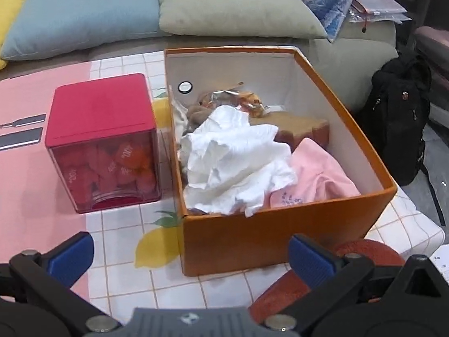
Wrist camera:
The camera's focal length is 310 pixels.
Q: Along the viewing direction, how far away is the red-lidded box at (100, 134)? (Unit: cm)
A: Roughly 29.1 cm.
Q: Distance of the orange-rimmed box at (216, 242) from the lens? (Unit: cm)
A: Its depth is about 25.9 cm.
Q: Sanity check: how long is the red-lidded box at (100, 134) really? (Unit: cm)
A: Maybe 16.1 cm.
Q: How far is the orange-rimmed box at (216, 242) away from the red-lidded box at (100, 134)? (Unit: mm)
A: Estimated: 151 mm.
